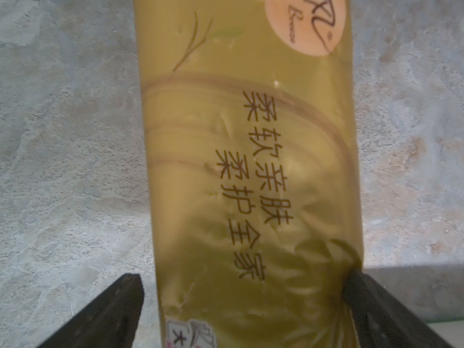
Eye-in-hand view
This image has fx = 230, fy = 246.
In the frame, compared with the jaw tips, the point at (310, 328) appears lower.
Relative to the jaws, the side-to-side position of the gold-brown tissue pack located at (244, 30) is 0.001 meters to the left.
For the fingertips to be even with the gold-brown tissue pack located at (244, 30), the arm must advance 0.024 meters.
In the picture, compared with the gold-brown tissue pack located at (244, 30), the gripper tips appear lower.
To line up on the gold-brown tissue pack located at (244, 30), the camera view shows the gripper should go up.
